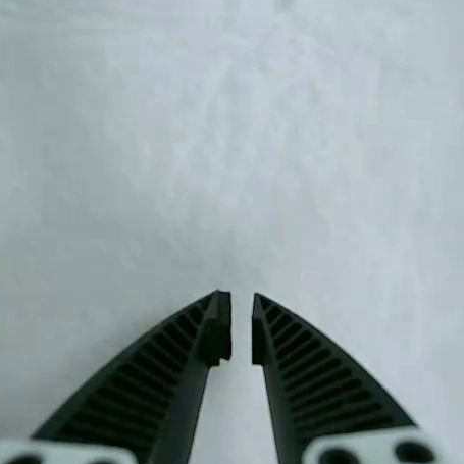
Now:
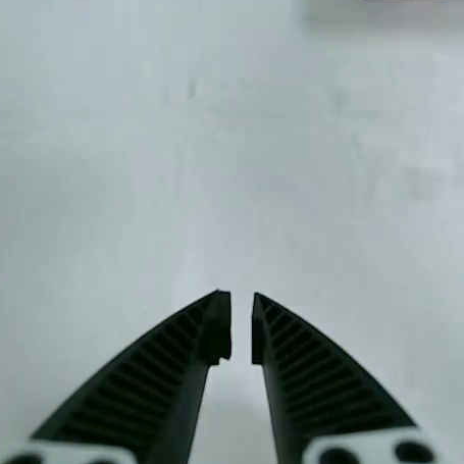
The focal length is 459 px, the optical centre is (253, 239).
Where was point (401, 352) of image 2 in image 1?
out of view
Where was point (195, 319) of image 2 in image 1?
on the gripper
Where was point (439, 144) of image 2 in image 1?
out of view
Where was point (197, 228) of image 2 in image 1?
[247, 259]
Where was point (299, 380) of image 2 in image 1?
on the gripper
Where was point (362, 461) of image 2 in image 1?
on the gripper
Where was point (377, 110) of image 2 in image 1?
out of view
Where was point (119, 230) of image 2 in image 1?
[105, 228]
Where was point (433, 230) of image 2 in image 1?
out of view
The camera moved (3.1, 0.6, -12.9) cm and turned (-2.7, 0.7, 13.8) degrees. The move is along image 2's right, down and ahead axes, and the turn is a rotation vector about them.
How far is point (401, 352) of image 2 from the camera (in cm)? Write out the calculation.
Same point in image 1: out of view, so can't triangulate
Depth by eye ≈ 26.2 cm
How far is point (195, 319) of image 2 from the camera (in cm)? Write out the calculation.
Same point in image 1: it moves with the camera, so can't triangulate
Depth by eye ≈ 12.4 cm
